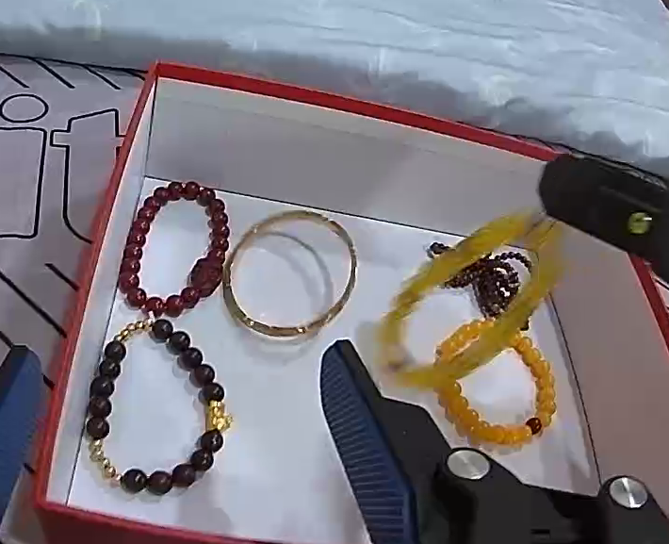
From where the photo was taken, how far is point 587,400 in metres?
0.262

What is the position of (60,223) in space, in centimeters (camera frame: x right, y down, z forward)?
(-11.7, -2.0, 22.9)

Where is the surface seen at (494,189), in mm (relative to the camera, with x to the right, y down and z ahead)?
(83, -39, 288)

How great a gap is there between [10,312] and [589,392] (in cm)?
26.1

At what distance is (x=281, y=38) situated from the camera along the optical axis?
322 millimetres

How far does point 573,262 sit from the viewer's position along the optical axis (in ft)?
0.959

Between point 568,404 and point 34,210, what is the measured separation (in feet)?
0.868

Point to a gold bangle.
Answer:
(291,286)

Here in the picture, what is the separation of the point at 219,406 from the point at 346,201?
0.127 metres

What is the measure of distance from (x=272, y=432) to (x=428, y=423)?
118mm

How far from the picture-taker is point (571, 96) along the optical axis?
16.33 inches

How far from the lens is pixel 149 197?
0.815ft

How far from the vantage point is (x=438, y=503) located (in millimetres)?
81

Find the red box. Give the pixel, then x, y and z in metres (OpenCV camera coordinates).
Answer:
(179, 539), at (-0.030, 0.058, 0.113)

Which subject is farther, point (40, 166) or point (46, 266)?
point (40, 166)

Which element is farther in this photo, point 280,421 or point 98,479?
point 280,421

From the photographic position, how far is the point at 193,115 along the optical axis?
0.784 feet

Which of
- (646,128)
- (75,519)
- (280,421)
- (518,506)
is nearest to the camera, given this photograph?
(518,506)

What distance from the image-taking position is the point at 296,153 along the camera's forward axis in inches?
10.23

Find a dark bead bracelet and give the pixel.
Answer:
[159,408]

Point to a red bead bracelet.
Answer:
[183,248]
